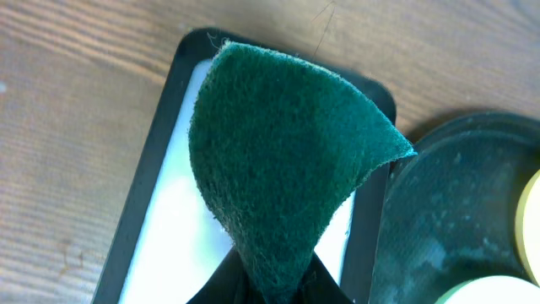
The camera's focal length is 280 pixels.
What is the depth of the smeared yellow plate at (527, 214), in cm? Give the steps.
Physical size ≈ 9.2 cm
Edge pixels: (527, 183), (527, 273)
Size in the image = 273 - 183 = 90 px
Depth = focal length · physical size / size in the image = 280 · 9.2 / 90 = 28.6 cm
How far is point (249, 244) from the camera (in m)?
0.061
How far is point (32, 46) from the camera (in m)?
0.224
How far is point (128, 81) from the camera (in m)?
0.235
